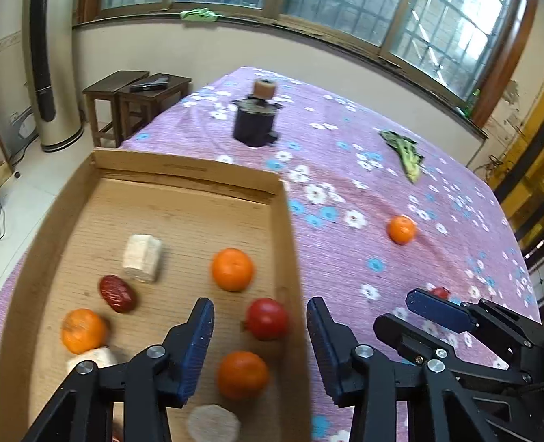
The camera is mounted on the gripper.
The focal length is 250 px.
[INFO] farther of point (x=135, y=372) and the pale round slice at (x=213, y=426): The pale round slice at (x=213, y=426)
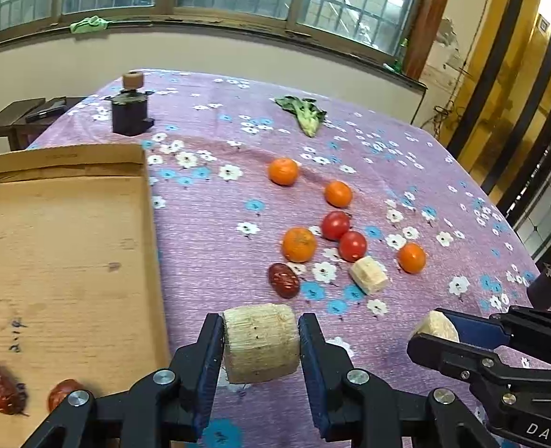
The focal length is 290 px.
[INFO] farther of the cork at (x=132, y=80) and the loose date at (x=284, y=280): The cork
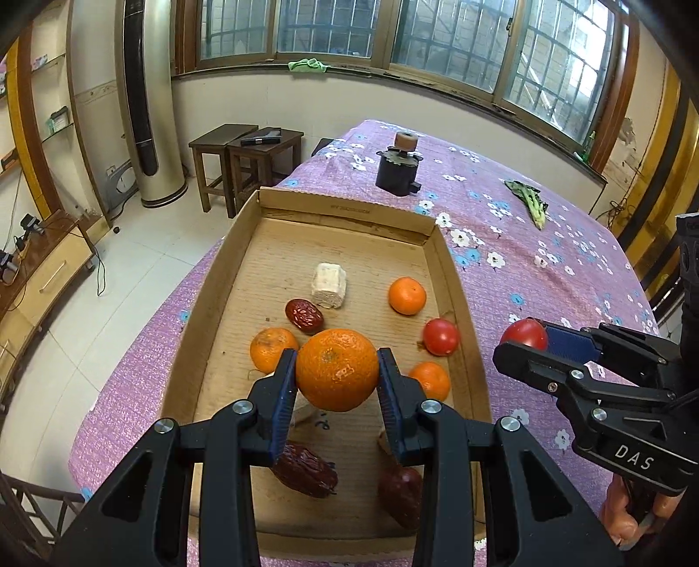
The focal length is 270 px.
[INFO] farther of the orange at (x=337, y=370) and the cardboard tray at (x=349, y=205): The cardboard tray
